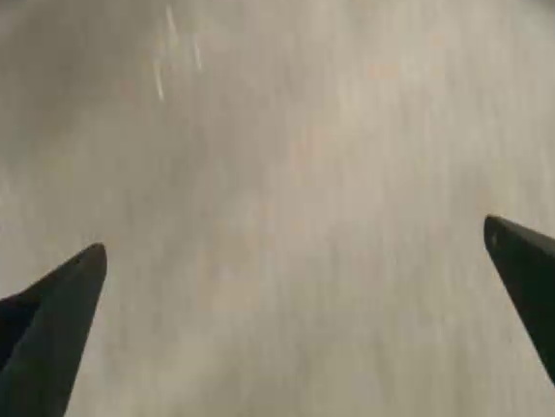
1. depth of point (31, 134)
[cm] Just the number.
35.0
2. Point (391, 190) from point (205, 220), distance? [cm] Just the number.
13.6
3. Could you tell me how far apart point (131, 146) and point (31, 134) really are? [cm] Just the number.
7.7
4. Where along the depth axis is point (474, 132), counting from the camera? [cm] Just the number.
38.1
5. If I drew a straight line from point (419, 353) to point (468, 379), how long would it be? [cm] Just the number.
3.2
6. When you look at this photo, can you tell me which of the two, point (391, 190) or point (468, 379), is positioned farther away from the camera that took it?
point (391, 190)
